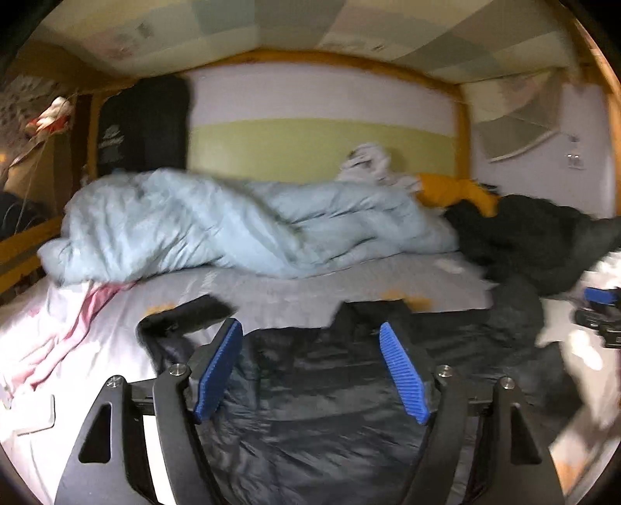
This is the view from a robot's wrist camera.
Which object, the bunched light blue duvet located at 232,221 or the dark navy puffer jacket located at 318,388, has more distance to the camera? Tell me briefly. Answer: The bunched light blue duvet is farther.
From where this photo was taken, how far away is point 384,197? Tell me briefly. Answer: Its depth is about 748mm.
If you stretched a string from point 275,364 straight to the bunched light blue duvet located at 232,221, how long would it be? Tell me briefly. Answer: The distance is about 433mm.
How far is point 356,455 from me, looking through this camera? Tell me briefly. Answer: Point 356,455 sits about 194mm away.
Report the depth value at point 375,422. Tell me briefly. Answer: Close to 231mm.
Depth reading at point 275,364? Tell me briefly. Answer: It's about 359mm away.
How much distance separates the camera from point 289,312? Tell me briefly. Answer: 530mm, roughly.
